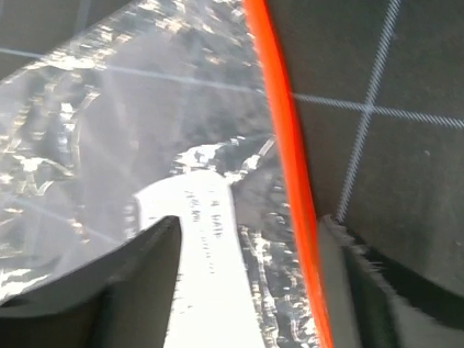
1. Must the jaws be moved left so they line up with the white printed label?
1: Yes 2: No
1
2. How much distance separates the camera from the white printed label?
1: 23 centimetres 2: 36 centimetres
1
